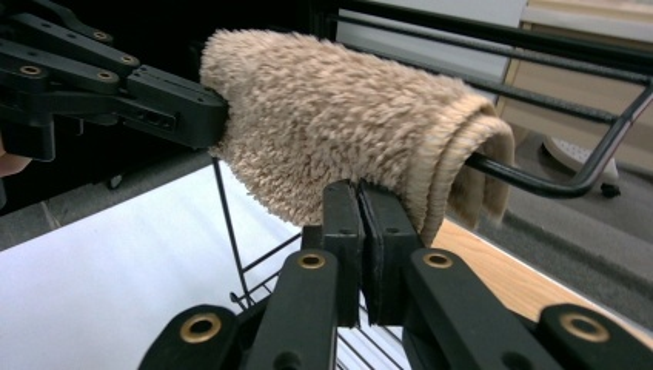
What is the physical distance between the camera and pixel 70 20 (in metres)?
0.159

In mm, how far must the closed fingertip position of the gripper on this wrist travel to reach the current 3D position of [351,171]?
11

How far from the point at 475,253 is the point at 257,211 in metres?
0.290

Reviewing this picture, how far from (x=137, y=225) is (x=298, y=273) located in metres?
0.443

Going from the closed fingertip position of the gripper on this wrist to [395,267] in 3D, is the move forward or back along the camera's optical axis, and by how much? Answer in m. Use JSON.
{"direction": "back", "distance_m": 0.035}

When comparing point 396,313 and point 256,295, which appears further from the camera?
point 256,295

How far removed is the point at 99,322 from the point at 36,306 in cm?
7.6

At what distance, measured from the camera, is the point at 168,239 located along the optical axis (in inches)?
16.46

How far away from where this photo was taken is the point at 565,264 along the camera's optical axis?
3.752 feet

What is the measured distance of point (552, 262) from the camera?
115.0 centimetres

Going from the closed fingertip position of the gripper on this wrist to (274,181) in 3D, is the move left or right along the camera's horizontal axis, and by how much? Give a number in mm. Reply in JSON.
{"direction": "left", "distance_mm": 31}

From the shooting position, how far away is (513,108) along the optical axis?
1.250 m

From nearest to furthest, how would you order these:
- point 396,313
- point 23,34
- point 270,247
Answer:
point 396,313, point 23,34, point 270,247

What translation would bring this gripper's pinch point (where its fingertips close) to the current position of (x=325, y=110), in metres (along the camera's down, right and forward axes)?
(-0.035, -0.009, 0.017)

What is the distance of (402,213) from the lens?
8.6 centimetres

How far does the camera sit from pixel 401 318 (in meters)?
0.080

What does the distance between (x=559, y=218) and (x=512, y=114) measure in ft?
1.505

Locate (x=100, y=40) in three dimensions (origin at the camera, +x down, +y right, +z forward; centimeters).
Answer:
(-6.9, -10.8, 15.9)

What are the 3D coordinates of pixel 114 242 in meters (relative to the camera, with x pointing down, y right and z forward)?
(0.072, -0.263, 0.414)

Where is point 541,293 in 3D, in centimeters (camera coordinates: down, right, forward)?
(12.5, 24.7, 38.1)

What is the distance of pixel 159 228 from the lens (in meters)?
0.433

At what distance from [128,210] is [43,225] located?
1191 mm

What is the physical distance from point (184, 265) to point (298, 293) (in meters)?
0.371

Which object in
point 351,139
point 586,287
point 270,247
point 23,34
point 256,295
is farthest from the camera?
point 586,287

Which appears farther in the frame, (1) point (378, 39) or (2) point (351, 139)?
(1) point (378, 39)

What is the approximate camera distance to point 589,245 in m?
1.206
